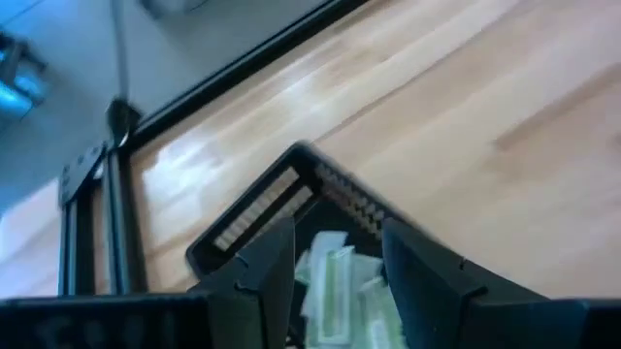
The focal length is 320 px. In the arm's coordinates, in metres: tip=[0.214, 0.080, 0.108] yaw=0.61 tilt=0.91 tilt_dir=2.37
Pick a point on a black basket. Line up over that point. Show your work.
Black basket: pixel (305, 189)
Spot straight below the gripper: (370, 293)
Error right in the picture ≈ -0.042 m
Error up in the picture ≈ 0.077 m
Picture right, in the arm's axes = (cos(yaw), sin(yaw)) = (cos(0.61), sin(0.61)) = (0.820, 0.573)
Picture up, in the arm's axes = (-sin(yaw), cos(yaw)) = (-0.573, 0.820)
Move = error right * picture right + error up * picture up = -0.042 * (0.820, 0.573) + 0.077 * (-0.573, 0.820) = (-0.079, 0.039) m
Goal = tip + move = (0.214, 0.080) + (-0.079, 0.039) = (0.135, 0.119) m
Length of the move = sqrt((-0.079)^2 + 0.039^2) = 0.088 m
Lined up before the move (within 0.02 m)? 0.088 >= 0.02, so no
